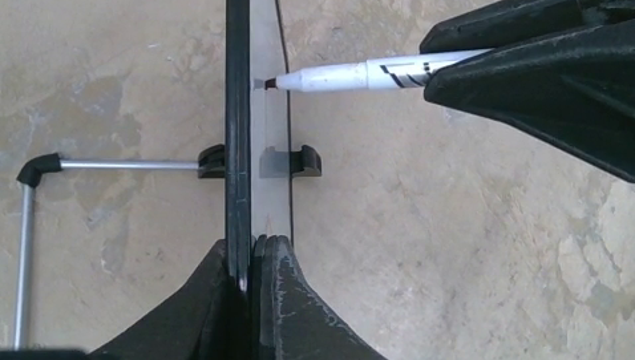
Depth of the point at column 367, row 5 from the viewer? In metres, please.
0.395 metres
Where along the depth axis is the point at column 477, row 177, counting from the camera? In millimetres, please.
397 millimetres
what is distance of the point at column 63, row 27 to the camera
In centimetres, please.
33.0 centimetres
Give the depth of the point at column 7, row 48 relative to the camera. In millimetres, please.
318 millimetres
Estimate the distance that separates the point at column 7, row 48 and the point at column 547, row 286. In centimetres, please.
37.6 centimetres
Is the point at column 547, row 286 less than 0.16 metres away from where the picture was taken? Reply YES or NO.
NO
